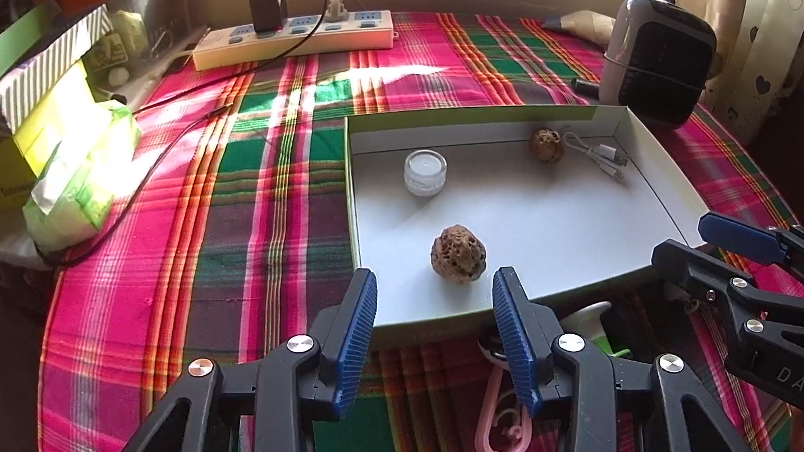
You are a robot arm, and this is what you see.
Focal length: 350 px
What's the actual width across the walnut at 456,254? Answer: 3.0 cm.
